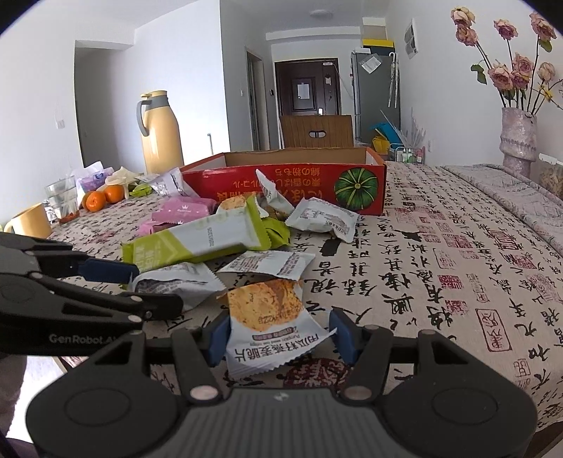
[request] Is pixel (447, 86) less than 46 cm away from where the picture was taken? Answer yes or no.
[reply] No
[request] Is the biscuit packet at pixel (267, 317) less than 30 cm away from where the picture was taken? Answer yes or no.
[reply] Yes
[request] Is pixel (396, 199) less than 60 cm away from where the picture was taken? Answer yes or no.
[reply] Yes
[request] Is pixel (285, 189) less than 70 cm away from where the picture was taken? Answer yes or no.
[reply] Yes
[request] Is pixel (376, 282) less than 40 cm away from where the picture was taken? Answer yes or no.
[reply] Yes
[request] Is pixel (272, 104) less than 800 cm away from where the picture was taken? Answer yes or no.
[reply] Yes
